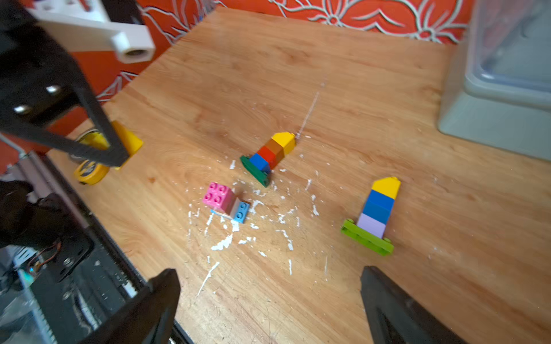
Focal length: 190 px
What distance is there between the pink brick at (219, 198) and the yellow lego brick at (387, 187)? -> 243 millimeters
